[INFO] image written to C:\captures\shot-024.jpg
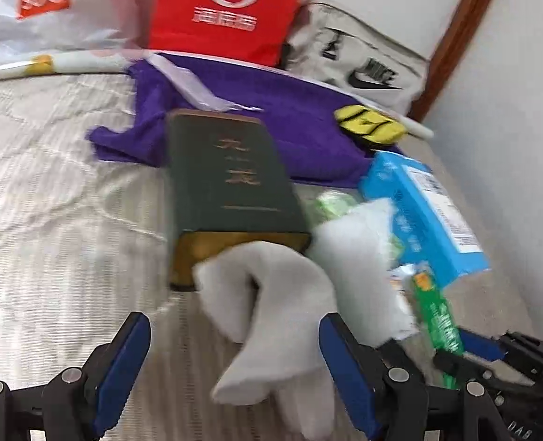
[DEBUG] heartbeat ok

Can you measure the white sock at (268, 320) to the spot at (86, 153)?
221 mm
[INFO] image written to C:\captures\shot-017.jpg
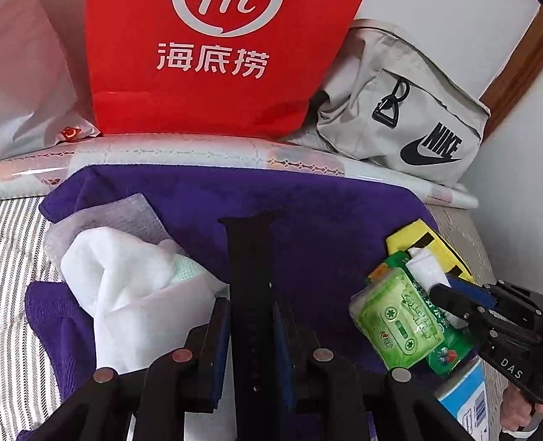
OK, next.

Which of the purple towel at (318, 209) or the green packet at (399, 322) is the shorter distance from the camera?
The green packet
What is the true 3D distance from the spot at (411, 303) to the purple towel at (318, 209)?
119 mm
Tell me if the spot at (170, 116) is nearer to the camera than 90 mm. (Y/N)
N
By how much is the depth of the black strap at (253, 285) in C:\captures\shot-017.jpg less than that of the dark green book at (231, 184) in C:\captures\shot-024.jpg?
30 mm
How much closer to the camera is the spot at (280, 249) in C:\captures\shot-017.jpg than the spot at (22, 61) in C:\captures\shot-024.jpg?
37 mm
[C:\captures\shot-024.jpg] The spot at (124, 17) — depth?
315 mm
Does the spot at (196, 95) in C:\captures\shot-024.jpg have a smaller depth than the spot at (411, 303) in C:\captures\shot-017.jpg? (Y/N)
N
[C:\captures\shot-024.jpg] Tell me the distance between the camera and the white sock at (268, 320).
125 mm
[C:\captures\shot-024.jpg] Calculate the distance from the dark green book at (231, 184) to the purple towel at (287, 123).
240 mm
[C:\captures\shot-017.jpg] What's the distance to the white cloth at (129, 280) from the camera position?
93 mm
